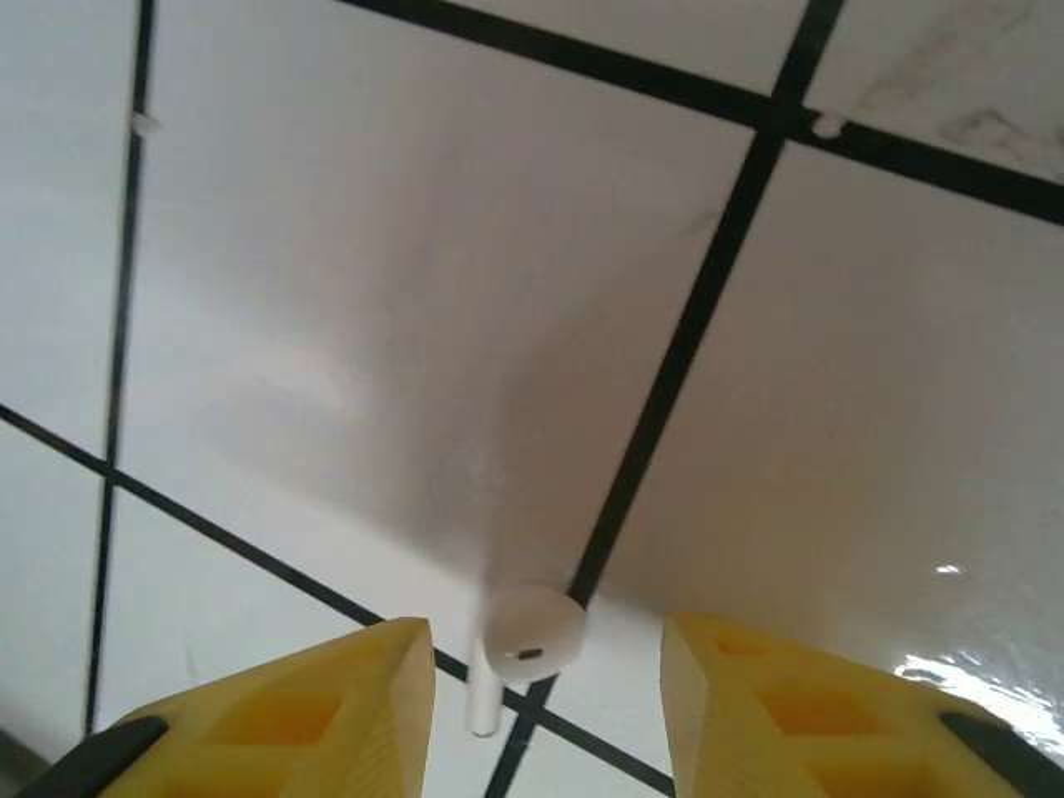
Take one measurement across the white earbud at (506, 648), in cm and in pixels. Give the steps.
True size: about 1.3 cm
Opposite edges: (482, 622), (536, 681)
Apparent size = sqrt((536 - 482)^2 + (681 - 622)^2) = 80 px
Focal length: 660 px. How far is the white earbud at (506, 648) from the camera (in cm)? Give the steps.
Distance = focal length * true size / apparent size = 660 * 1.3 / 80 = 10.7 cm
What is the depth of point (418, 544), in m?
0.11
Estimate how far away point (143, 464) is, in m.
0.13
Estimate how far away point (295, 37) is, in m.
0.10
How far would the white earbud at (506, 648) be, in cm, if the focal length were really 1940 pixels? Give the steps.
Distance = focal length * true size / apparent size = 1940 * 1.3 / 80 = 31.5 cm
